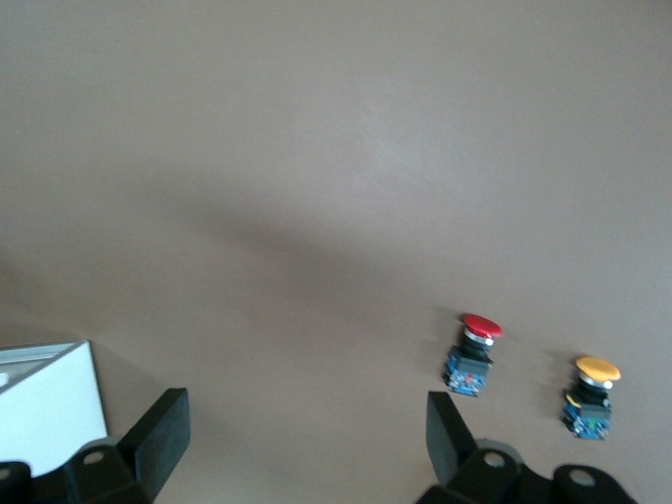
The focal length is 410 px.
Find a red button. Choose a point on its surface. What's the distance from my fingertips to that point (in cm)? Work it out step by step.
Where the fingertips would meet: pixel (311, 401), depth ≈ 16.4 cm
Red button: pixel (475, 356), depth ≈ 41.2 cm
Forward = object depth - fingertip depth = 41.2 - 16.4 = 24.8 cm
Right of the fingertips ≈ 15.0 cm
Down from the fingertips ≈ 4.5 cm
Total distance = √(forward² + right² + down²) = √(24.8² + 15.0² + 4.5²) = 29.3 cm
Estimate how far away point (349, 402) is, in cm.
44.9
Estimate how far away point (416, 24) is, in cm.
37.9
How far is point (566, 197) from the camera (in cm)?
40.6
